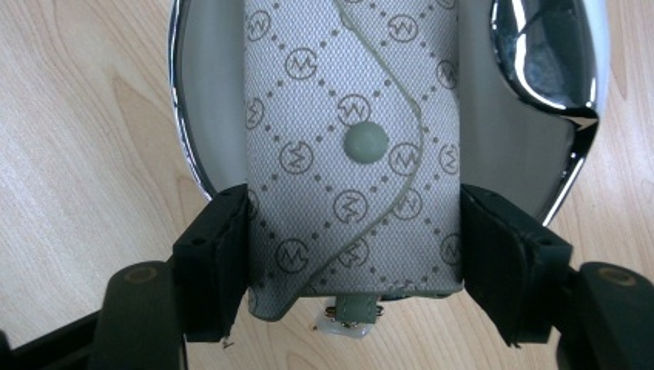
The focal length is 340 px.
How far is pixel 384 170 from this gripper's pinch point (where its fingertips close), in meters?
0.032

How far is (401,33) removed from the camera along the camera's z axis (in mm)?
86

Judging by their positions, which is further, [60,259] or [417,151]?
[60,259]

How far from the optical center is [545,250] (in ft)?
0.213

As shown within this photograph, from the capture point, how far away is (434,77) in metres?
0.086

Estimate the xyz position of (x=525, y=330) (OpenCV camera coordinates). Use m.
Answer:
(0.042, 0.031, 0.070)

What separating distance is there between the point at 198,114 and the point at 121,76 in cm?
8.3

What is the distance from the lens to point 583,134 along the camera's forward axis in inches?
3.44

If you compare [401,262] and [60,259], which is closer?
[401,262]

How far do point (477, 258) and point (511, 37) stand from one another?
5.2cm

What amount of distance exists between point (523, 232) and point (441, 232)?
21 mm

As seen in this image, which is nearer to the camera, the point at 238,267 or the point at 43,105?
the point at 238,267

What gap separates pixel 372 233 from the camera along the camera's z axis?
8.4cm

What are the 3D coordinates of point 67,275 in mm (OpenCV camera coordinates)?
(-135, 47, 173)

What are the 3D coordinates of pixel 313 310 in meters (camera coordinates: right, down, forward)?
(-0.007, 0.077, 0.206)

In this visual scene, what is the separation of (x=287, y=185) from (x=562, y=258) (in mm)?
61

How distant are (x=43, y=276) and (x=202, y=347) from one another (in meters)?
0.091

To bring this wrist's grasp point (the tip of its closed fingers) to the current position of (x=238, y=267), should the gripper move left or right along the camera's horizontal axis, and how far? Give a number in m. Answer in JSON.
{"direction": "left", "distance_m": 0.030}

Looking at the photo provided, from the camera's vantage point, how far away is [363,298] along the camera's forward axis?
87mm

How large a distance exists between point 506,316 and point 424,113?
0.167 feet

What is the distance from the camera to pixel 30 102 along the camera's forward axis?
0.510ft

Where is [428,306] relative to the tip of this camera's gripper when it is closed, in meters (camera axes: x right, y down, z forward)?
(0.059, 0.072, 0.110)

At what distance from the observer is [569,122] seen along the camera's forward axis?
0.285 ft

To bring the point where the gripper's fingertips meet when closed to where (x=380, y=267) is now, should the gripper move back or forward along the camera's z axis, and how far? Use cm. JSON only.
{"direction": "back", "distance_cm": 2.7}

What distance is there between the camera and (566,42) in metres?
0.075
